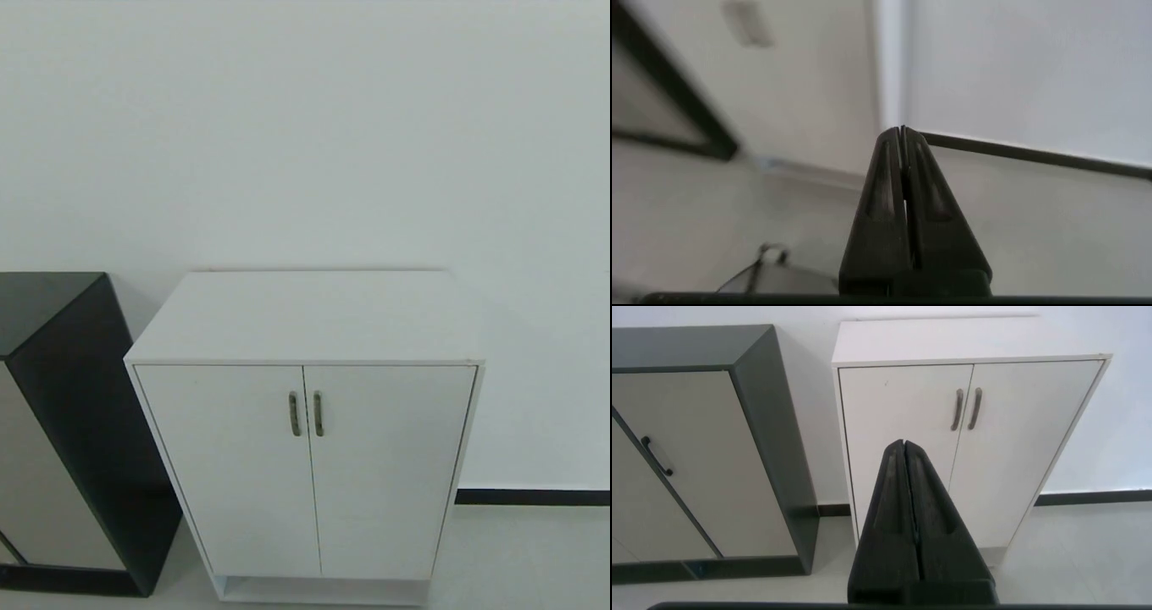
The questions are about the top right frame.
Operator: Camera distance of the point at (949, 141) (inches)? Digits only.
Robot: 44.2
